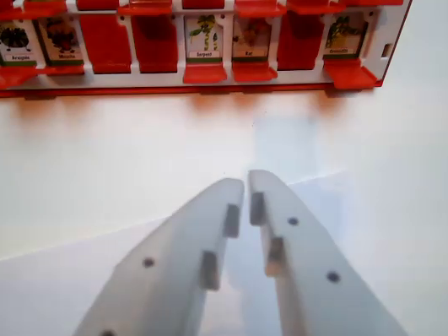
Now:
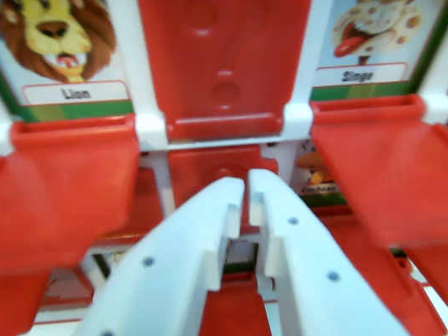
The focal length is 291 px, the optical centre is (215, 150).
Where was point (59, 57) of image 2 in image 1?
out of view
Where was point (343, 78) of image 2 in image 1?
out of view
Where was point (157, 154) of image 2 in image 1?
out of view
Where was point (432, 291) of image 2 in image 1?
[377, 100]
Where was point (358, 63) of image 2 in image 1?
out of view
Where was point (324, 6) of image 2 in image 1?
out of view
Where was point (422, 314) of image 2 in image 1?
[359, 75]
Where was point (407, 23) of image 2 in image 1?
out of view
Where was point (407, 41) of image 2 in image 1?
out of view
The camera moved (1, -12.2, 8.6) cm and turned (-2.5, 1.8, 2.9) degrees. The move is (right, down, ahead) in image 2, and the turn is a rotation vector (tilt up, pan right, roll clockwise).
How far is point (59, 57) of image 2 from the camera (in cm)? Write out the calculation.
In image 1: out of view, so can't triangulate
Estimated depth ≈ 5.7 cm
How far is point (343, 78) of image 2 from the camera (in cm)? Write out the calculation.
In image 1: out of view, so can't triangulate
Estimated depth ≈ 6.6 cm
